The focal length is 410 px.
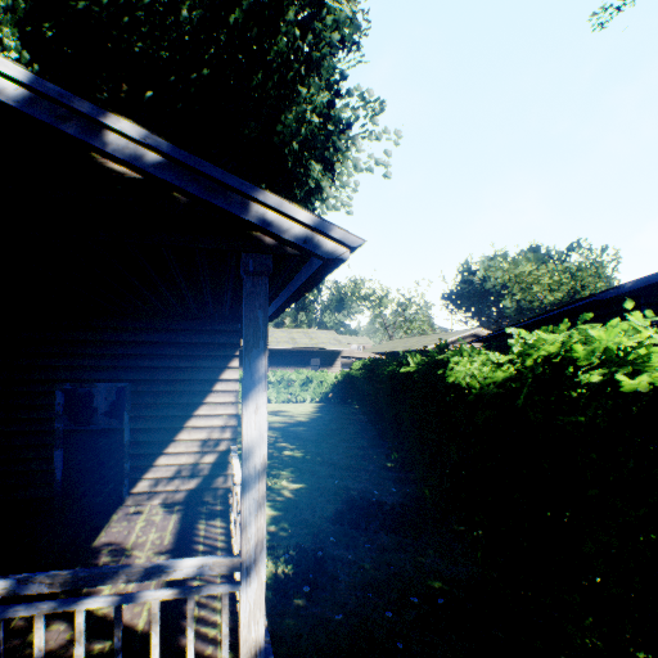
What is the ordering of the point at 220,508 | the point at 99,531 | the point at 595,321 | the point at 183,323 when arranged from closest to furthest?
the point at 99,531, the point at 220,508, the point at 183,323, the point at 595,321

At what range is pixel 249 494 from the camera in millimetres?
3134

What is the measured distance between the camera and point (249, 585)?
3.07 metres

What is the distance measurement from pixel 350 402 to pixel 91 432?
18.5 m

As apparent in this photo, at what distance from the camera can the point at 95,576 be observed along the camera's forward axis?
9.32ft

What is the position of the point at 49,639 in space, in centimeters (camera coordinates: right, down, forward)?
(-265, 294, 362)

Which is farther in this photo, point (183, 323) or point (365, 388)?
point (365, 388)

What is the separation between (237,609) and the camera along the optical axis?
4.15 m

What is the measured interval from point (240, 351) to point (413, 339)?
23.0 meters

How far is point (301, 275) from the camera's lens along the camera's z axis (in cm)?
381

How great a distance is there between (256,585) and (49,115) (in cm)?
353

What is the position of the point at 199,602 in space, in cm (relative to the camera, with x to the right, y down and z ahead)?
(-143, 301, 428)

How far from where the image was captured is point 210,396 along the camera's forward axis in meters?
7.86

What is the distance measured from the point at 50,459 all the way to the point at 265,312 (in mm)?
6330

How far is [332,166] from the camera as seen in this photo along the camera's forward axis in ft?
76.5

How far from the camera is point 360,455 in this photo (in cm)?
1233

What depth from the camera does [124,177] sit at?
3.10 meters

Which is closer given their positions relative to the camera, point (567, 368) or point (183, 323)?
point (567, 368)

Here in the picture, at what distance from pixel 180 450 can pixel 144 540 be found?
2.00m

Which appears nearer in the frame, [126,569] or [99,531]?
[126,569]

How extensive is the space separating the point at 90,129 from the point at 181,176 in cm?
59

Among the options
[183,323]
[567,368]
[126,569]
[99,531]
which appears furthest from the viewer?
[183,323]

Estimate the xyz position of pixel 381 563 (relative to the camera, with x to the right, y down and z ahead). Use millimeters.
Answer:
(712, 3249, 5478)
